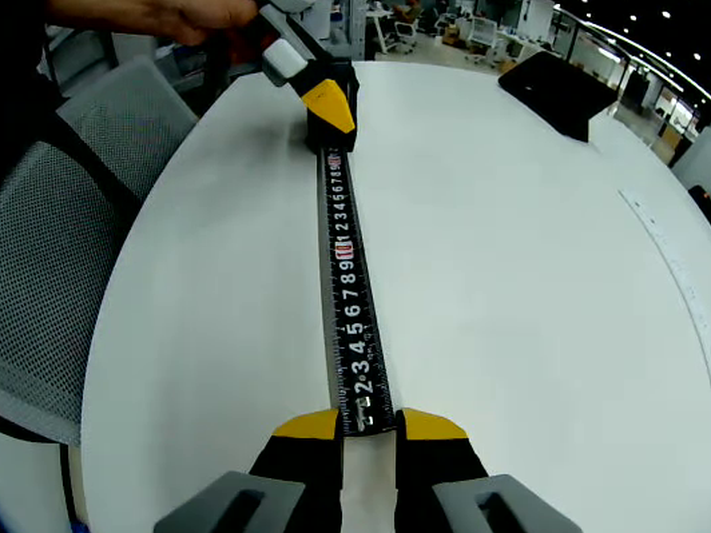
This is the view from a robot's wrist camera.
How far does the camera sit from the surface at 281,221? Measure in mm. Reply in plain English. Close to 201 millimetres.
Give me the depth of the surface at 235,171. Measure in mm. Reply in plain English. Around 242 millimetres.
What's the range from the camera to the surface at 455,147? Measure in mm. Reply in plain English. 265 millimetres.
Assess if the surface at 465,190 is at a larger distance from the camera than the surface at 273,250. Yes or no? Yes
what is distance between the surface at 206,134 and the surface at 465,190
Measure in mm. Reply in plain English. Roughly 317 millimetres in a straight line.
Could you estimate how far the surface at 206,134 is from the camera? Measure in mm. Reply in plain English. 302 millimetres from the camera.
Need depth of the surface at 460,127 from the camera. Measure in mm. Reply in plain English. Its depth is about 295 millimetres.
